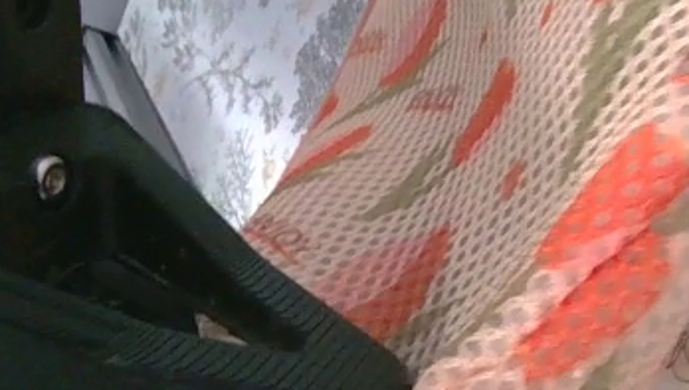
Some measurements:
- In the actual world, the spot at 305,260 is how far from the spot at 604,349?
[A] 3 inches
[B] 6 inches
- A
- In the actual world, the spot at 123,133 is how far from the spot at 38,260? Roughly is fine.
- 1 inch
- In the actual world, the spot at 276,311 is how far from the spot at 323,185?
[A] 2 inches
[B] 1 inch
- A
- Camera-to-spot at 604,349 range? Roughly is fine.
- 4 inches
